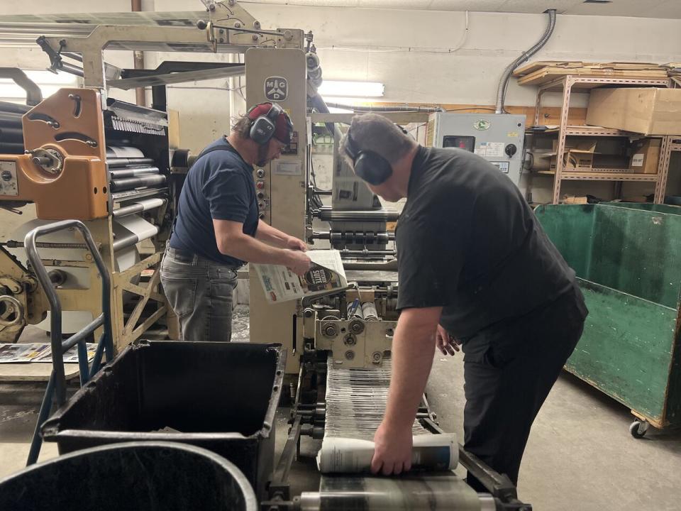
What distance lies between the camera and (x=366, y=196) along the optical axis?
9.34ft

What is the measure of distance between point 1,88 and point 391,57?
11.8ft

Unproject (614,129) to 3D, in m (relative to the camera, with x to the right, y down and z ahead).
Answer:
(2.49, -1.15, 4.03)

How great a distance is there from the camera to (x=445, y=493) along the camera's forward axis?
100 centimetres

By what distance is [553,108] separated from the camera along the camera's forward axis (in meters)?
4.47

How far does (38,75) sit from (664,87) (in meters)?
5.63

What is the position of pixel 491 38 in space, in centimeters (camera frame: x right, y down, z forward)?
(149, -213, 435)

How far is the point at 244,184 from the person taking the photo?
1712 millimetres

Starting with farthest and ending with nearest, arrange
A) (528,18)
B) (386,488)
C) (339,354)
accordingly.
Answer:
(528,18), (339,354), (386,488)

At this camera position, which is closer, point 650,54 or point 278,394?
point 278,394

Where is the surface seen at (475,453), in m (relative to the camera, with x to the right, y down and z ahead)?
(0.38, 0.55, 1.23)

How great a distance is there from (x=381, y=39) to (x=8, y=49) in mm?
3461

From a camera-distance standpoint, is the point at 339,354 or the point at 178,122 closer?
the point at 339,354

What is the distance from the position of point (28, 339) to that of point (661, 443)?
4071 millimetres

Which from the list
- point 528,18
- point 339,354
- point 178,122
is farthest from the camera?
point 528,18

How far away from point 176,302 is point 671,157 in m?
4.86

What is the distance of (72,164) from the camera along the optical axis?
205 centimetres

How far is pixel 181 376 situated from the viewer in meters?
1.42

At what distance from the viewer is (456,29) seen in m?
4.32

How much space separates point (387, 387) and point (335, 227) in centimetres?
118

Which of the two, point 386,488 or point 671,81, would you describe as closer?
point 386,488

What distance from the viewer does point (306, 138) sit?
93.7 inches

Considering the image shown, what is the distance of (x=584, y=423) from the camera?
7.76ft
